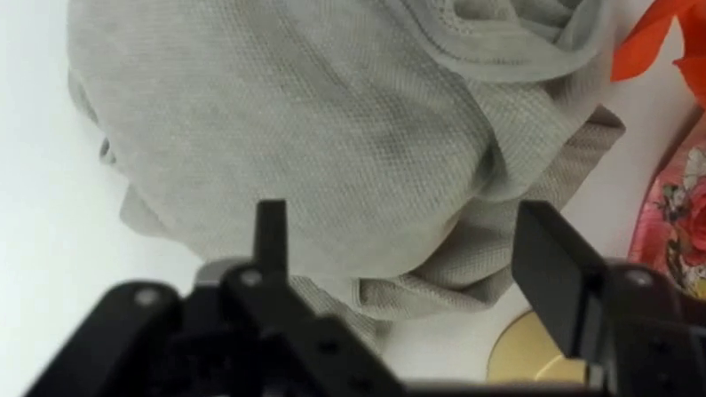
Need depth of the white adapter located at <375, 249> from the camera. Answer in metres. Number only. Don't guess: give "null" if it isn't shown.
null
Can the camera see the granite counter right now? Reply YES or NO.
NO.
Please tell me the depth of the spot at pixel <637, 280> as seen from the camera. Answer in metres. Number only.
0.130
